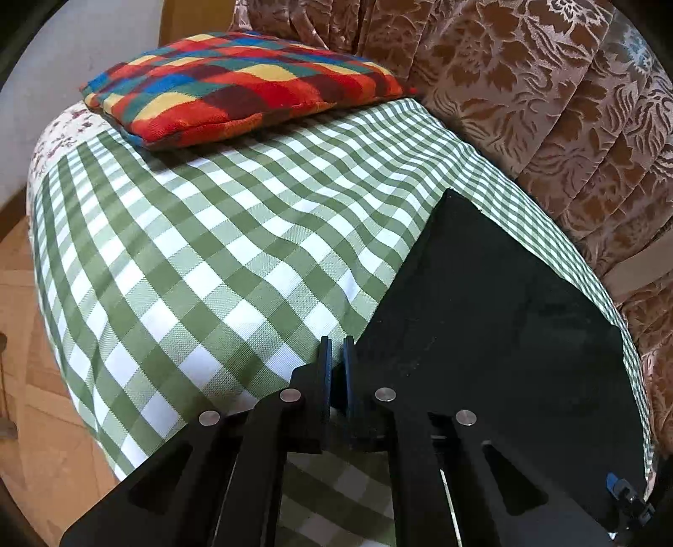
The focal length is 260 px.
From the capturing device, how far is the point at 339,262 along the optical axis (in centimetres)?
15.2

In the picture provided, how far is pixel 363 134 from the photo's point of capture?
0.27m

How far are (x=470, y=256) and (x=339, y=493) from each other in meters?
0.20

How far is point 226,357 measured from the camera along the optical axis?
102mm

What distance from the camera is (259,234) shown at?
0.15m

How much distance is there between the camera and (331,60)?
0.843 ft

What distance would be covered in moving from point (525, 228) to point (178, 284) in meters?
0.39

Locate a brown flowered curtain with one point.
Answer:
[547, 105]

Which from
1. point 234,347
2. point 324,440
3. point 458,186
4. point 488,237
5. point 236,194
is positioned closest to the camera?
point 324,440

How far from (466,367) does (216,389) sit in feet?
0.47

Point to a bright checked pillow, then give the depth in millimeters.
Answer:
[239, 84], 160 millimeters

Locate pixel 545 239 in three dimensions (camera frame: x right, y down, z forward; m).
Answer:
(0.316, -0.063, 0.296)

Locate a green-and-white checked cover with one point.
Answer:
[210,252]

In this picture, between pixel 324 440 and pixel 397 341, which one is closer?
pixel 324 440

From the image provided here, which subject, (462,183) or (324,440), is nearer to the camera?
(324,440)

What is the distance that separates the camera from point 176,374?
91mm

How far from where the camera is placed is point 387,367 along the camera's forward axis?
0.448 feet

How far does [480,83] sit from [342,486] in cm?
50.8

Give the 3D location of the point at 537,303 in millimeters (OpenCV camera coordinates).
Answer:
(191, 21, 192)

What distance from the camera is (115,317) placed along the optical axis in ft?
0.29
